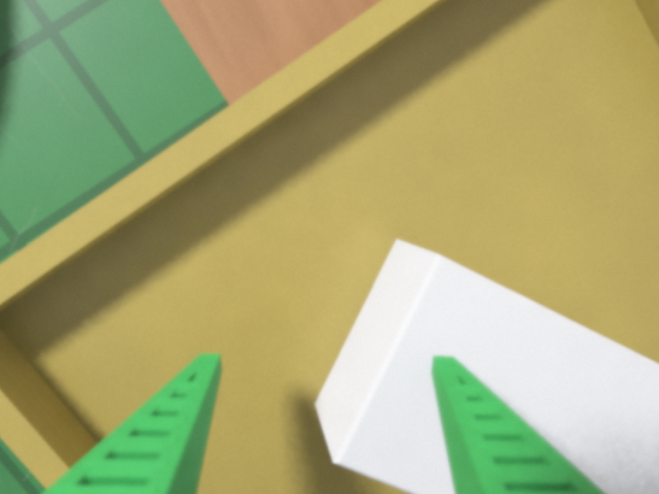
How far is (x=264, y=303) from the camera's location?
13.7cm

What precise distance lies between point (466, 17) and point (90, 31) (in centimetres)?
9.2

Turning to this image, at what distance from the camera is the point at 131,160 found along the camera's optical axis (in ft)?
0.43

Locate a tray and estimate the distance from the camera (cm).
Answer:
(304, 216), 13.6 cm

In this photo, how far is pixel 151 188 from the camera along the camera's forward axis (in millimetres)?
114

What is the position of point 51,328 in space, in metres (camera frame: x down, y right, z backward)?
(0.020, -0.068, -0.129)

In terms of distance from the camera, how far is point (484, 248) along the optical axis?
0.474 feet

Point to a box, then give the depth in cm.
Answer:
(530,368), 11.5 cm

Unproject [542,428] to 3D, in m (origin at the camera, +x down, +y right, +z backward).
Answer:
(0.039, 0.046, -0.117)

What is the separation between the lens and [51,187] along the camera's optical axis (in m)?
0.13

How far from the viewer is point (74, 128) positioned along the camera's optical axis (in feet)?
0.42

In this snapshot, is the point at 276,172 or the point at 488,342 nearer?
the point at 488,342

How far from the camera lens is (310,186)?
13.5 cm

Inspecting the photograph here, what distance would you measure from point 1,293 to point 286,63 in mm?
84

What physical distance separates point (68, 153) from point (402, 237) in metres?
0.09

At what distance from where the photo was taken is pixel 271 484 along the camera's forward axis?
14.3 cm

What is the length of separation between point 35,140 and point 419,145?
0.310ft

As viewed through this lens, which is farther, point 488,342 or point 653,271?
point 653,271
